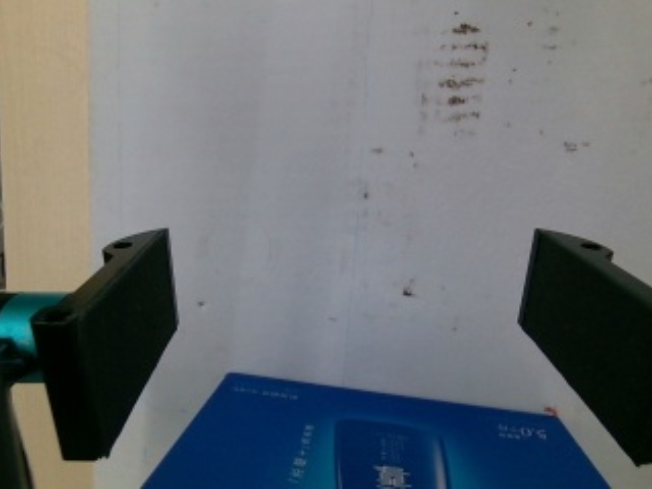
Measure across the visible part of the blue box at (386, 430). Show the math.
True span ≈ 25.0 cm
Opposite edges: (186, 430), (565, 430)
Apparent span = 565 − 186 = 379 px
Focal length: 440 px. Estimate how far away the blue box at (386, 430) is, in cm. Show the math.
Depth = focal length × true span / apparent span = 440 × 25.0 / 379 = 29.0 cm
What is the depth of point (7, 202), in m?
0.373
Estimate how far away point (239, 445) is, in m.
0.256
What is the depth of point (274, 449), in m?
0.254
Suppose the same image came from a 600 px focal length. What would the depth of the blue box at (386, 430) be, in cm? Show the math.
Depth = focal length × true span / apparent span = 600 × 25.0 / 379 = 39.6 cm
